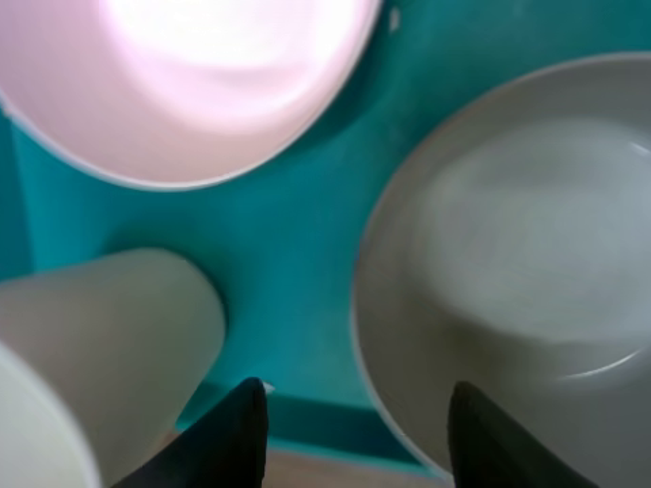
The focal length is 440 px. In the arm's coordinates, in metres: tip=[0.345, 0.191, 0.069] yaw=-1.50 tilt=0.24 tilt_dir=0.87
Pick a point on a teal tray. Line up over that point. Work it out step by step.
Teal tray: at (267, 228)
Spot straight below the gripper: (376, 330)
Offset right in the picture ≈ -0.046 m
Offset up in the picture ≈ 0.020 m
Picture right, in the arm's axes = (cos(yaw), sin(yaw)) = (cos(-1.50), sin(-1.50)) = (0.071, -0.997)
Picture up, in the arm's axes = (-sin(yaw), cos(yaw)) = (0.997, 0.071)
Move = offset right × picture right + offset up × picture up = -0.046 × (0.071, -0.997) + 0.020 × (0.997, 0.071) = (0.017, 0.047) m
Target = tip + move = (0.345, 0.191) + (0.017, 0.047) = (0.362, 0.238) m
Distance to move = √(0.017² + 0.047²) = 0.050 m
Already lined up (within 0.02 m)? 0.050 ≥ 0.02, so no
